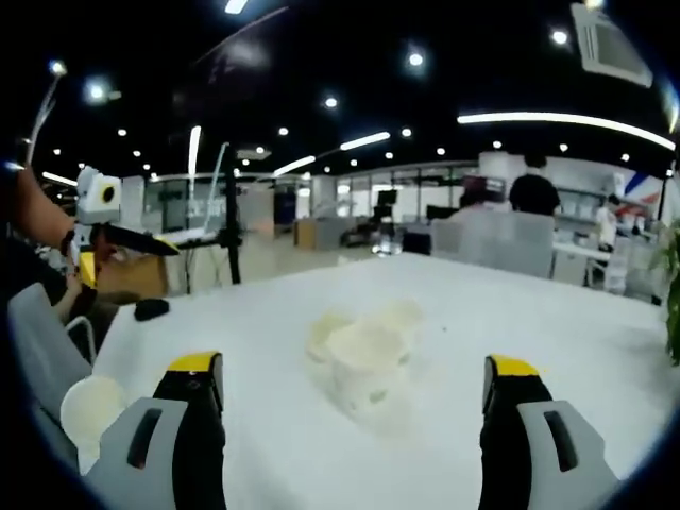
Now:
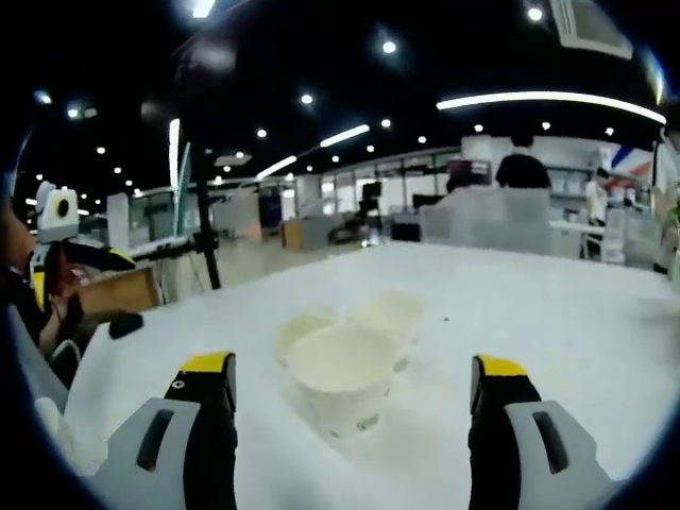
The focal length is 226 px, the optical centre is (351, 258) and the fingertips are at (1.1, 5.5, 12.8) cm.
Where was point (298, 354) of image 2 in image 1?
[336, 343]
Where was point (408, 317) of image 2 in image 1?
[412, 321]
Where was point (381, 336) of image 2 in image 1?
[393, 334]
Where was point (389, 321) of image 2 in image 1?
[398, 324]
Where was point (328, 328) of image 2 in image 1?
[351, 326]
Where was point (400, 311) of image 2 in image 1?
[411, 318]
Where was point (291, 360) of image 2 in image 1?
[331, 347]
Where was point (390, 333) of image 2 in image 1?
[400, 333]
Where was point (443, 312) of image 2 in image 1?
[446, 322]
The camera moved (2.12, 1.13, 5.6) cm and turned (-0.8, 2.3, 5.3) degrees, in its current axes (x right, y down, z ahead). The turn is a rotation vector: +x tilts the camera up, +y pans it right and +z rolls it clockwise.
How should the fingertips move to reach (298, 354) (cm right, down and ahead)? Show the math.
Same point in image 1: (336, 343)
Lens distortion: too large to triangulate
Depth by eye: about 14.1 cm
Right of the camera: about -3.6 cm
Down from the camera: about 6.5 cm
From the fingertips = (right, down, depth) - fingertips = (-3.6, 6.5, 14.1) - (1.1, 5.5, 12.8) = (-4.7, 1.0, 1.3) cm
Between the fingers? maybe
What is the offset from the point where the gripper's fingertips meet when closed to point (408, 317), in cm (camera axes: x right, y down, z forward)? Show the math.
Same point in image 1: (412, 321)
Lens distortion: small
Corrected for the turn = (412, 321) rotated by (0.8, -2.3, -5.3) degrees = (407, 312)
Shift in y = 312 - 317 = -5 px, too small to triangulate
Depth by eye: about 18.5 cm
Right of the camera: about 4.9 cm
Down from the camera: about 5.0 cm
From the fingertips = (right, down, depth) - fingertips = (4.9, 5.0, 18.5) - (1.1, 5.5, 12.8) = (3.8, -0.5, 5.7) cm
Between the fingers? no
